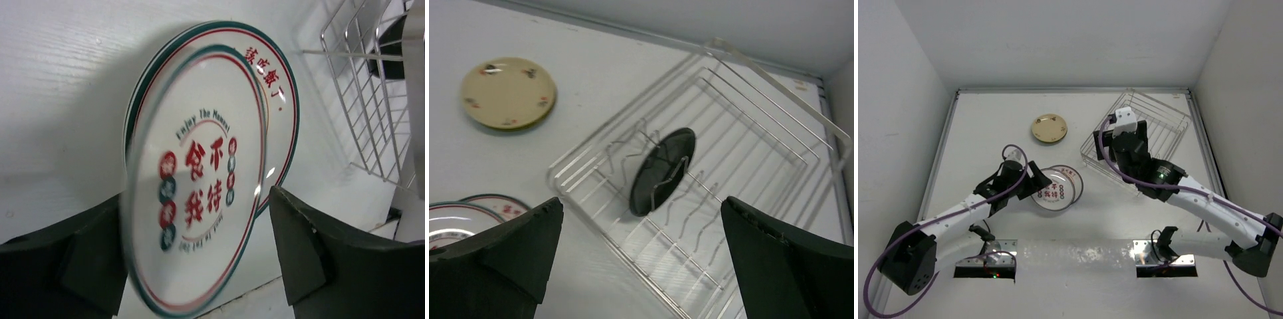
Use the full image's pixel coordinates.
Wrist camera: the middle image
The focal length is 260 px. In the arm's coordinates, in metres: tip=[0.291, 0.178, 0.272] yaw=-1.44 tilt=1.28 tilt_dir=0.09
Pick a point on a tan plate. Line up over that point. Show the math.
Tan plate: pixel (509, 93)
Spot straight below the gripper: (618, 253)
Offset right in the image ~ -0.200 m
Offset up in the image ~ 0.261 m
Image right, in the arm's axes = (cos(yaw), sin(yaw)) = (cos(-1.44), sin(-1.44)) = (0.130, -0.991)
Image up, in the arm's axes = (-sin(yaw), cos(yaw)) = (0.991, 0.130)
Move = offset right * image right + offset up * image up = -0.200 * (0.130, -0.991) + 0.261 * (0.991, 0.130) = (0.233, 0.232) m
Goal = tip + move = (0.291, 0.178) + (0.233, 0.232) = (0.524, 0.410) m
Distance to move = sqrt(0.233**2 + 0.232**2) = 0.329 m
Lined up already (within 0.02 m)? 0.329 >= 0.02, so no
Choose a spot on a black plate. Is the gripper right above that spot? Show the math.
Black plate: pixel (663, 169)
Spot straight below the gripper: (618, 253)
Offset right in the image ~ 0.052 m
Offset up in the image ~ 0.097 m
Image right, in the arm's axes = (cos(yaw), sin(yaw)) = (cos(-1.44), sin(-1.44)) = (0.130, -0.991)
Image up, in the arm's axes = (-sin(yaw), cos(yaw)) = (0.991, 0.130)
Move = offset right * image right + offset up * image up = 0.052 * (0.130, -0.991) + 0.097 * (0.991, 0.130) = (0.103, -0.039) m
Goal = tip + move = (0.291, 0.178) + (0.103, -0.039) = (0.394, 0.139) m
Distance to move = sqrt(0.103**2 + (-0.039)**2) = 0.110 m
Lined up (within 0.02 m)? 0.110 >= 0.02, so no
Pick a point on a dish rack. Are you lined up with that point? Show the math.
Dish rack: pixel (747, 133)
Spot straight below the gripper: (618, 253)
Offset right in the image ~ 0.252 m
Offset up in the image ~ 0.230 m
Image right, in the arm's axes = (cos(yaw), sin(yaw)) = (cos(-1.44), sin(-1.44)) = (0.130, -0.991)
Image up, in the arm's axes = (-sin(yaw), cos(yaw)) = (0.991, 0.130)
Move = offset right * image right + offset up * image up = 0.252 * (0.130, -0.991) + 0.230 * (0.991, 0.130) = (0.261, -0.220) m
Goal = tip + move = (0.291, 0.178) + (0.261, -0.220) = (0.552, -0.042) m
Distance to move = sqrt(0.261**2 + (-0.220)**2) = 0.341 m
Lined up (within 0.02 m)? 0.341 >= 0.02, so no
